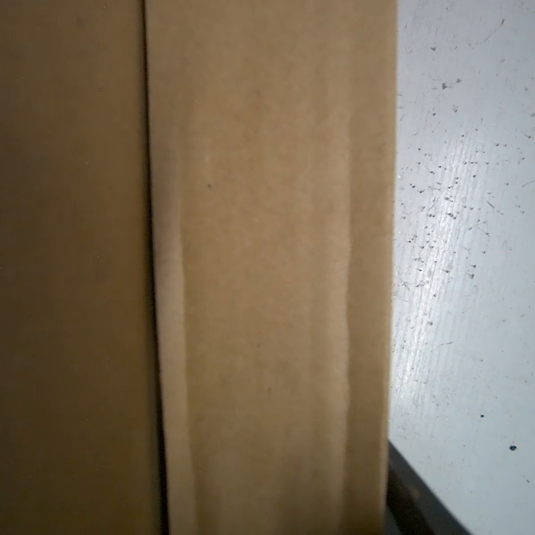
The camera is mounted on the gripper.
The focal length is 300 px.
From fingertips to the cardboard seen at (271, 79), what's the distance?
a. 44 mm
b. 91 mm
b.
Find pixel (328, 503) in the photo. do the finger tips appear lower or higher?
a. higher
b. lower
a.
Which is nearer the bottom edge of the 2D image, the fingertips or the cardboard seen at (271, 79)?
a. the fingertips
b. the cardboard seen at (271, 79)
a.
